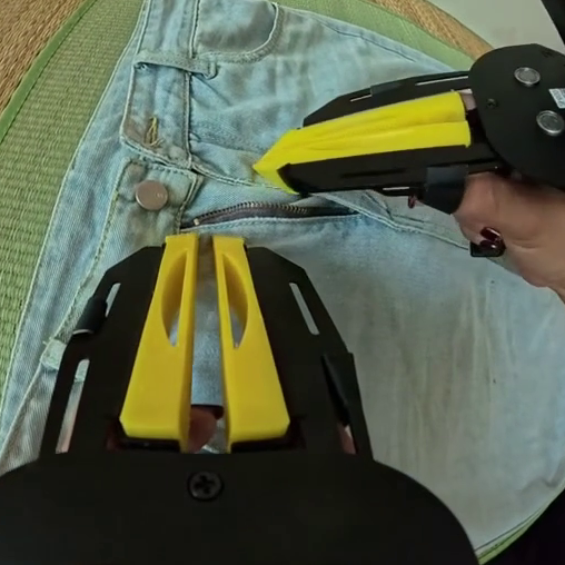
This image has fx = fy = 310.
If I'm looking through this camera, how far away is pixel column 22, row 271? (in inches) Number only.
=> 5.9
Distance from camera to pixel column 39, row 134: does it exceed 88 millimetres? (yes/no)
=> yes
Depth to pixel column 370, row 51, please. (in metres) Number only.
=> 0.343
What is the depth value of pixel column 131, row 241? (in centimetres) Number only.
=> 17.0
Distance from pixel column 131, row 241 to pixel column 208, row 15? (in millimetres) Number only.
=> 245
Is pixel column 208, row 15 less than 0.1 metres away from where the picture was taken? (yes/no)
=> no
